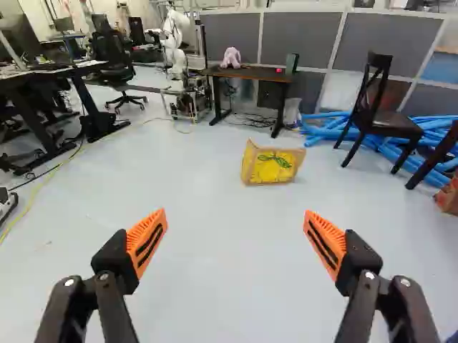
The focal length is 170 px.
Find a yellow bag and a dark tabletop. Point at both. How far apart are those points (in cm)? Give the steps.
Yellow bag: pixel (271, 165), depth ~ 138.0 cm
Dark tabletop: pixel (247, 74), depth ~ 176.9 cm
Offset across the image ~ 98.7 cm
Depth offset = 176.9 - 138.0 = 38.9 cm
Distance = sqrt(offset across the image**2 + depth offset**2) = sqrt(98.7**2 + 38.9**2) = 106.1 cm
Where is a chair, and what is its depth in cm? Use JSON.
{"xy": [383, 122], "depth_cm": 133.2}
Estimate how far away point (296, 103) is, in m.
2.069
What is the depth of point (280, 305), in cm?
80.2
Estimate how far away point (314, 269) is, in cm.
92.6
